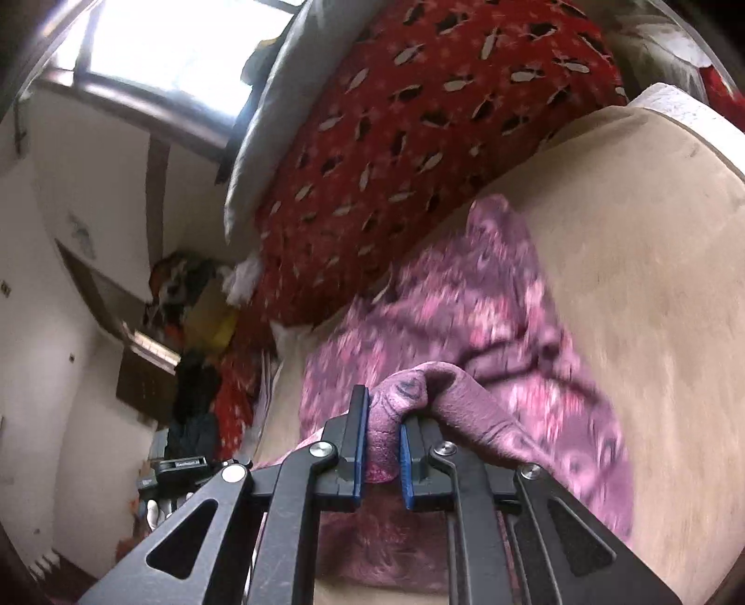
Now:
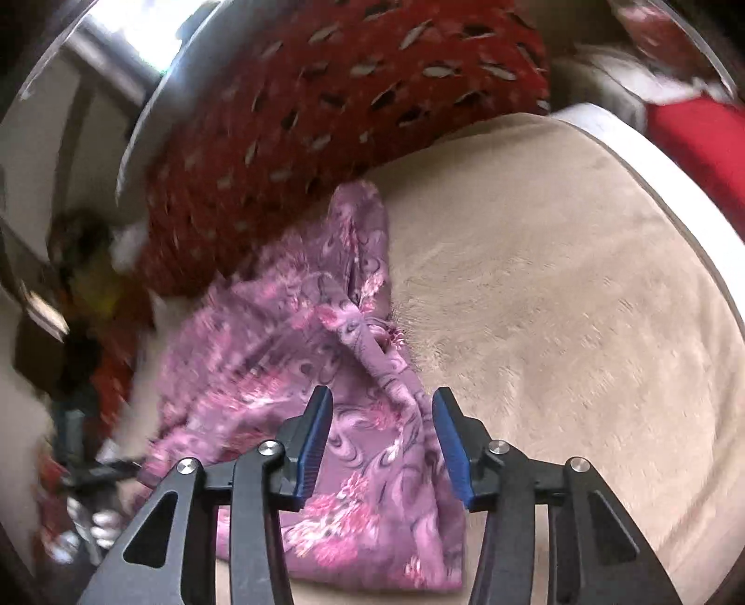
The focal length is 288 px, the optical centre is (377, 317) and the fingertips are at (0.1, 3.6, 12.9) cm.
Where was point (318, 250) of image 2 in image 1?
[472, 265]
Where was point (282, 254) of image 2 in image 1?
[426, 273]
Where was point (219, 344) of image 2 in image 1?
[373, 365]
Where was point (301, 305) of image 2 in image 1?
[469, 319]
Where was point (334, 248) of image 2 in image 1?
[490, 262]
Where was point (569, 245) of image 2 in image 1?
[691, 234]
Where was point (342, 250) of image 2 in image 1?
[500, 262]
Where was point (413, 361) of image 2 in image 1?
[585, 359]
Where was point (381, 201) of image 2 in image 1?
[516, 211]
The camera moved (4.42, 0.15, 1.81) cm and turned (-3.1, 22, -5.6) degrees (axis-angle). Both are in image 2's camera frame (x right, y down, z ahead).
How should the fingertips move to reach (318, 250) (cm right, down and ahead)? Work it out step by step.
In image 1: (472, 265)
Lens distortion: too large to triangulate
Depth by eye ~ 25.4 cm
Right of the camera ~ -5.4 cm
Down from the camera ~ -6.1 cm
From the fingertips = (right, down, depth) - fingertips = (-5.4, -6.1, 25.4) - (0.1, 3.6, 12.9) = (-5.5, -9.7, 12.5) cm
Between the fingers? no
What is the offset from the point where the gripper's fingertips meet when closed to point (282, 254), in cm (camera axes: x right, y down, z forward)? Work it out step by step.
In image 1: (426, 273)
Lens distortion: too large to triangulate
Depth by eye ~ 33.7 cm
Right of the camera ~ -11.6 cm
Down from the camera ~ -7.8 cm
From the fingertips = (right, down, depth) - fingertips = (-11.6, -7.8, 33.7) - (0.1, 3.6, 12.9) = (-11.7, -11.4, 20.8) cm
Between the fingers? no
